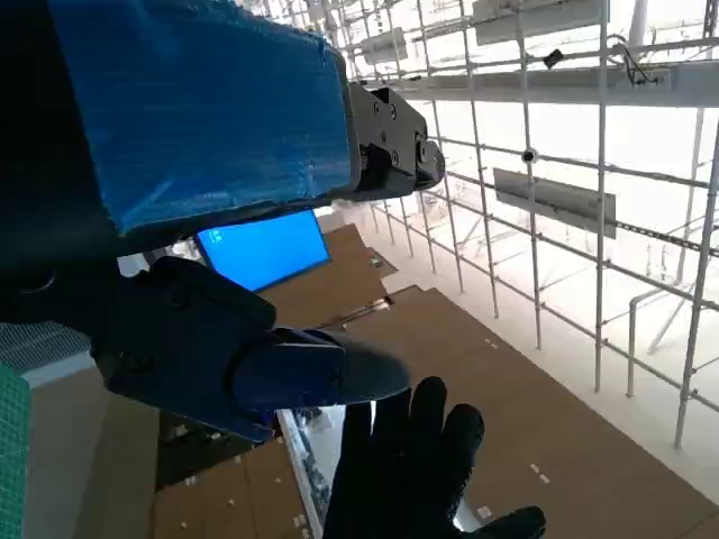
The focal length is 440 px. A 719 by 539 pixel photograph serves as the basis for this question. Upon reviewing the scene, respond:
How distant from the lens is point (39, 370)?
4.078ft

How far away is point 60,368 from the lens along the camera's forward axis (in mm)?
1268

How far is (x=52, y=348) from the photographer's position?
48.73 inches

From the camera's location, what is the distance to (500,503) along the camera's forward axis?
1.844 meters

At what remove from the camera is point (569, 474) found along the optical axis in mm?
1891

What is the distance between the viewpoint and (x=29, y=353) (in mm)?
1217

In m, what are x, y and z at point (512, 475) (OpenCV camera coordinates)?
(0.686, 0.901, 1.939)

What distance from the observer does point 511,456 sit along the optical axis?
2.021 metres

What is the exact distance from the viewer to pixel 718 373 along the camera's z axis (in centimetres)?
204.6

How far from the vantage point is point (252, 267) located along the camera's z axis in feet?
4.221

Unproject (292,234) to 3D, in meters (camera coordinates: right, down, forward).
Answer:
(-0.194, -0.113, 1.309)
